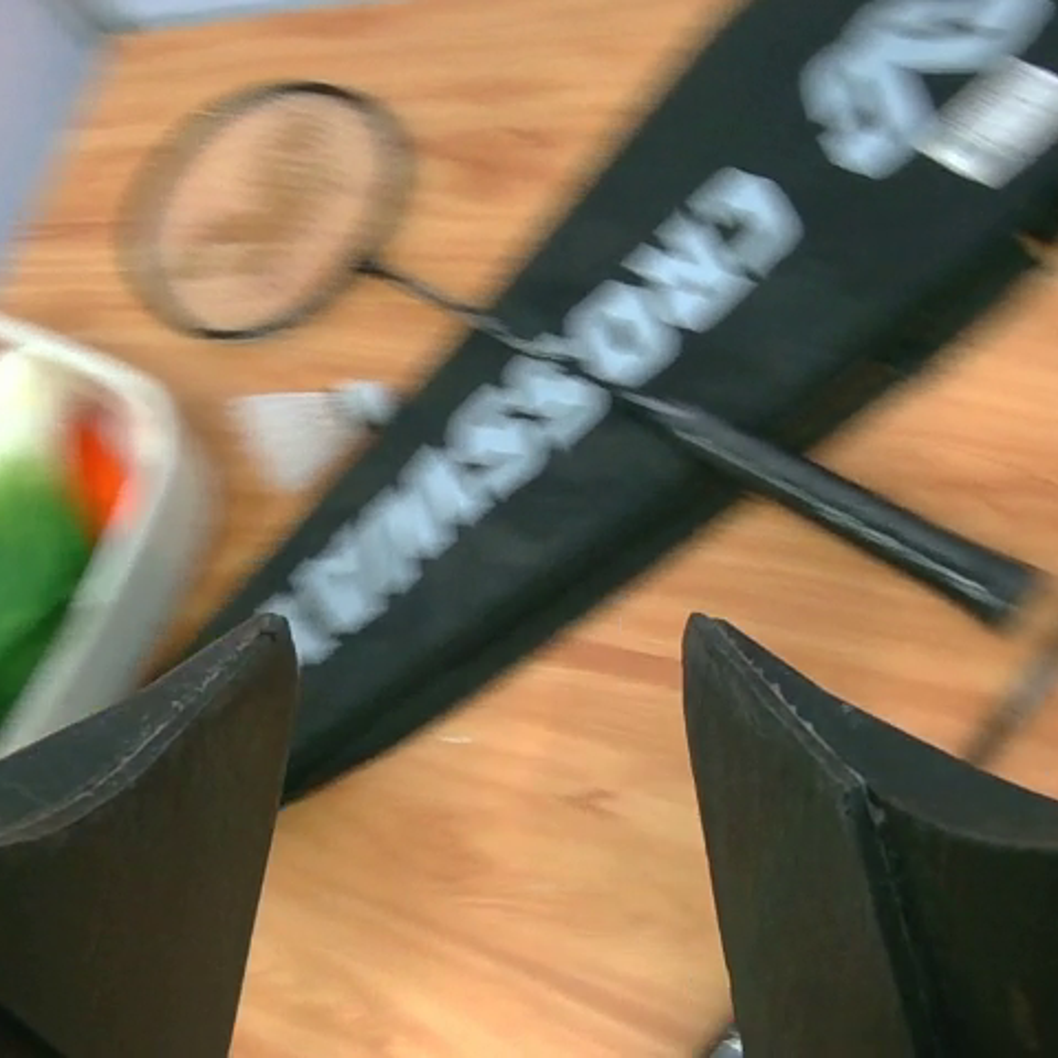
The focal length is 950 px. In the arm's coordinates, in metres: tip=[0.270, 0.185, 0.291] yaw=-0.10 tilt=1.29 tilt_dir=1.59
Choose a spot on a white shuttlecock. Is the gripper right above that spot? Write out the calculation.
White shuttlecock: pixel (300, 428)
Spot straight below the gripper: (737, 806)
Offset right in the image ≈ -0.210 m
Offset up in the image ≈ 0.205 m
Image right, in the arm's axes = (cos(yaw), sin(yaw)) = (cos(-0.10), sin(-0.10)) = (0.995, -0.100)
Image up, in the arm's axes = (-sin(yaw), cos(yaw)) = (0.100, 0.995)
Move = offset right · image right + offset up · image up = -0.210 · (0.995, -0.100) + 0.205 · (0.100, 0.995) = (-0.188, 0.225) m
Goal = tip + move = (0.270, 0.185) + (-0.188, 0.225) = (0.082, 0.410) m
Distance to move = √((-0.188)² + 0.225²) = 0.293 m
Lined up (within 0.02 m)? 0.293 ≥ 0.02, so no
